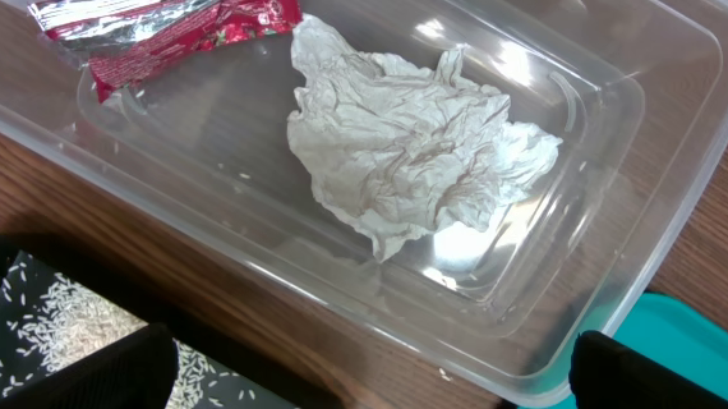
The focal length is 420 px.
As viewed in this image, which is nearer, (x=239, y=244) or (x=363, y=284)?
(x=239, y=244)

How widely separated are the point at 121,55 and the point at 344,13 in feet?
0.431

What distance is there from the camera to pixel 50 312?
0.288m

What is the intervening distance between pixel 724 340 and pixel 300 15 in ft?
1.121

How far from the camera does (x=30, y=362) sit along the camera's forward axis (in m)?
0.292

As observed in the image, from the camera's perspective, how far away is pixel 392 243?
25.1cm

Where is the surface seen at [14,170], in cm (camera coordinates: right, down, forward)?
(-23.7, -2.3, 28.5)

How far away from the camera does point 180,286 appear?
287 millimetres

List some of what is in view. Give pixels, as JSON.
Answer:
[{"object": "clear bin", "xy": [681, 136]}]

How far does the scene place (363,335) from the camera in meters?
0.285

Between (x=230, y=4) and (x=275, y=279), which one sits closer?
(x=275, y=279)

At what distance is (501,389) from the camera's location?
0.175m

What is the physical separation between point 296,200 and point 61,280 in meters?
0.172

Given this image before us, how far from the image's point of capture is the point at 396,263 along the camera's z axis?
0.276 m

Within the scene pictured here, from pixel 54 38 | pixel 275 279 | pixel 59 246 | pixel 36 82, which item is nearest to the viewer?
pixel 275 279

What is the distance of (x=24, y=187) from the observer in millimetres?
286

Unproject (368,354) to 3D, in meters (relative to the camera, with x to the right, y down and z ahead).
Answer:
(0.003, 0.103, 0.285)

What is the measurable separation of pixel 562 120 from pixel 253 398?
0.278m
